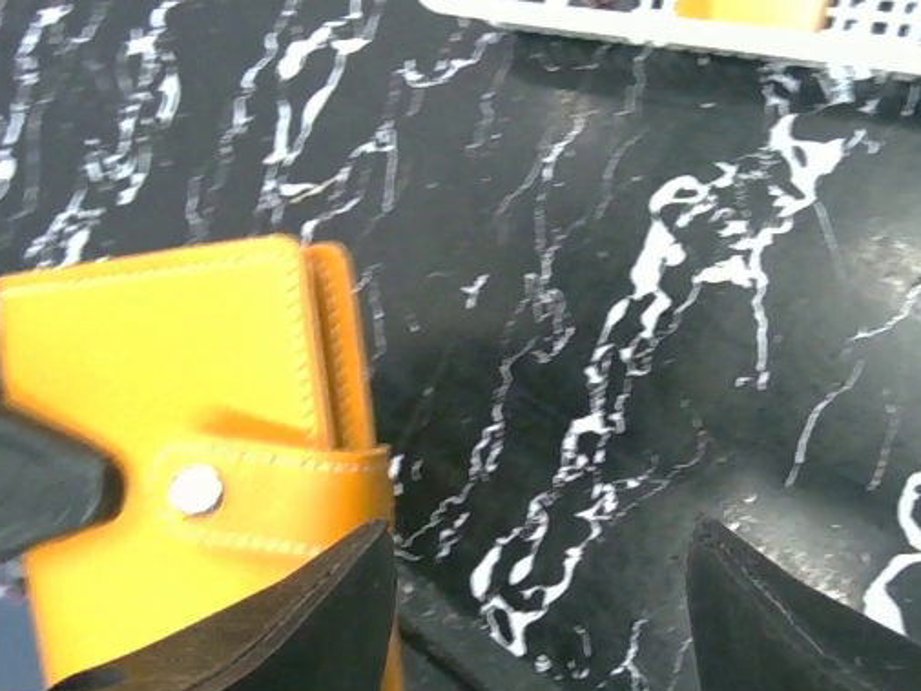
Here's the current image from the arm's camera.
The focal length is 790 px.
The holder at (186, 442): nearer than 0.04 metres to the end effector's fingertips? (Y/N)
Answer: N
